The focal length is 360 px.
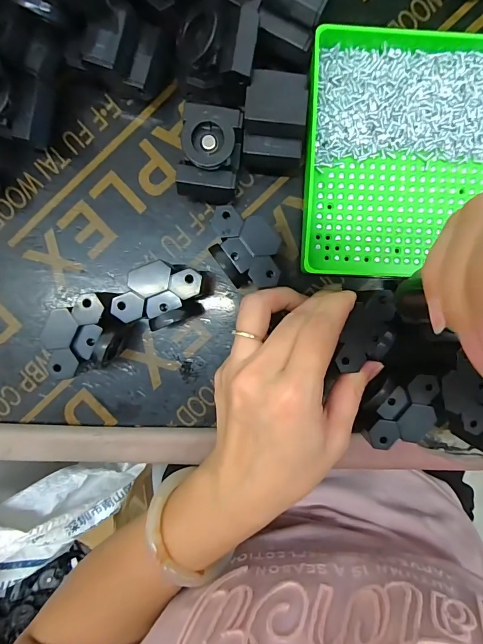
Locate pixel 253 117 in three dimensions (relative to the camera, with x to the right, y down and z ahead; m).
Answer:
(0.008, -0.123, 0.218)

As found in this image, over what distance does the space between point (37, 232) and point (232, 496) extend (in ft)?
0.736

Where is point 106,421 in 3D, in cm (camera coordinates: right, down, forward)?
(-10.0, 7.5, 27.2)

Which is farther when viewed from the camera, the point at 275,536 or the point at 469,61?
the point at 275,536

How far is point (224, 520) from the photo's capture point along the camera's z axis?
0.210m

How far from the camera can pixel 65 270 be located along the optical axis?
0.266 meters

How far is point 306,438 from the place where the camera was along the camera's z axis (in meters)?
0.189

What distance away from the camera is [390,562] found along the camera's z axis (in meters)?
0.237

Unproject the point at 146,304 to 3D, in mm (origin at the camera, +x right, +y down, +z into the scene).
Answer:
(-59, -10, 228)

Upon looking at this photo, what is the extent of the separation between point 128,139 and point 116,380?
17.3 centimetres

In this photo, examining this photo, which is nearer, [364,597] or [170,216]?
[364,597]

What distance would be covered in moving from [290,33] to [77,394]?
0.932 ft

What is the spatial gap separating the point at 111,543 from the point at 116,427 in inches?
3.46

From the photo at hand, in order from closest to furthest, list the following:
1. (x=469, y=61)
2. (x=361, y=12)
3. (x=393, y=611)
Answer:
(x=393, y=611)
(x=469, y=61)
(x=361, y=12)

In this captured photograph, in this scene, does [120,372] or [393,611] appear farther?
[120,372]

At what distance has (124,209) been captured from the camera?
0.865ft

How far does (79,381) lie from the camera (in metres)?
0.272

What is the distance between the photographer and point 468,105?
227mm

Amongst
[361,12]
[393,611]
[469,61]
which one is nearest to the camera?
[393,611]

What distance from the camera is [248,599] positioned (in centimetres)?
21.7

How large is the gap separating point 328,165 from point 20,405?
28.3cm

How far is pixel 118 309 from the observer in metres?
0.226

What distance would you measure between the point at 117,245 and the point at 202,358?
0.337 feet
